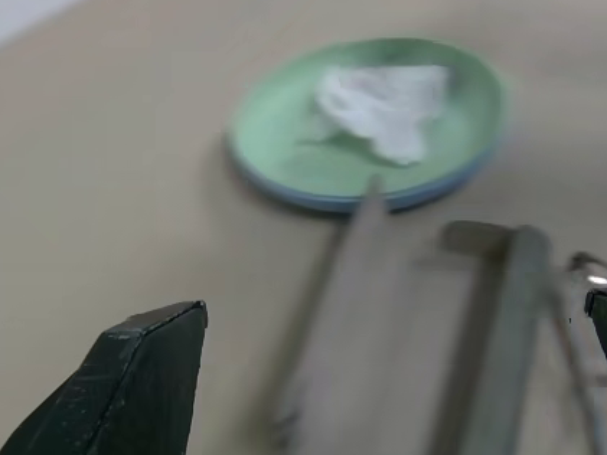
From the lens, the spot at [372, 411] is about 26.0 centimetres away.
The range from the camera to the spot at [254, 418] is 26.9 centimetres.
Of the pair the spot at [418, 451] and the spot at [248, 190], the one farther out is the spot at [248, 190].
